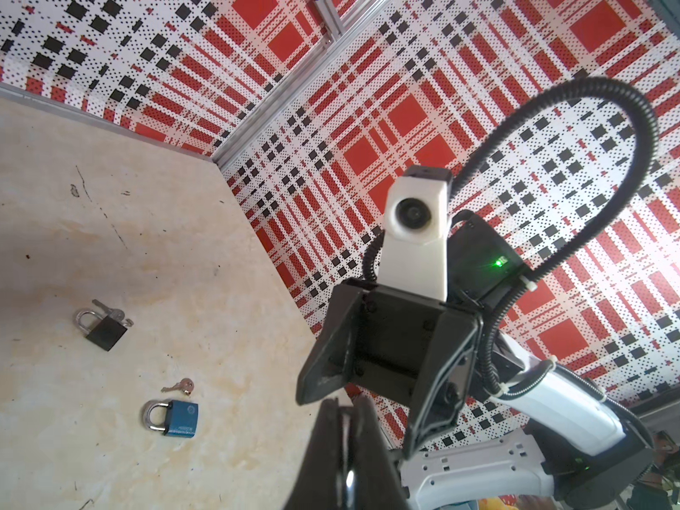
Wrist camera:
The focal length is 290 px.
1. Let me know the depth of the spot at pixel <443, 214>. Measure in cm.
approximately 17 cm
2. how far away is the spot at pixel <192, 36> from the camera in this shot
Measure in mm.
approximately 543 mm
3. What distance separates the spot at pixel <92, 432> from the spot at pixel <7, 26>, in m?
approximately 0.53 m
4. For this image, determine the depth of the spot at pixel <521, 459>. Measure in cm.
approximately 38 cm
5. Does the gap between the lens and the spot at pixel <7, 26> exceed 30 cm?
yes
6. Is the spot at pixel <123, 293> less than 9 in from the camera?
no
